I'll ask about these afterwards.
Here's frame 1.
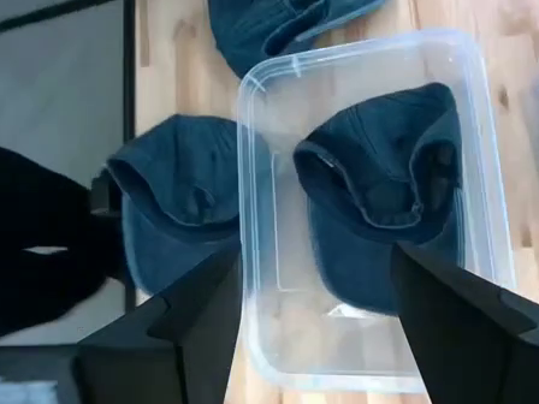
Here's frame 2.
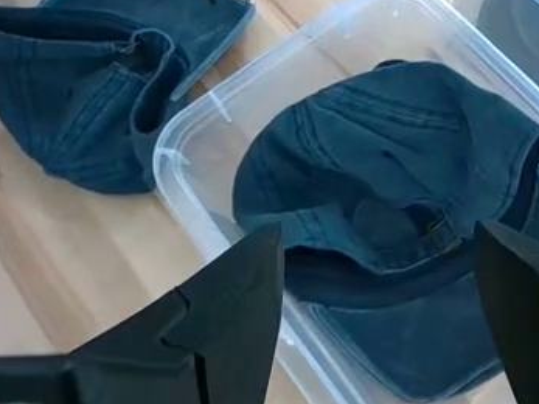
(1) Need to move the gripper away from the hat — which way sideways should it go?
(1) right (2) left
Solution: 2
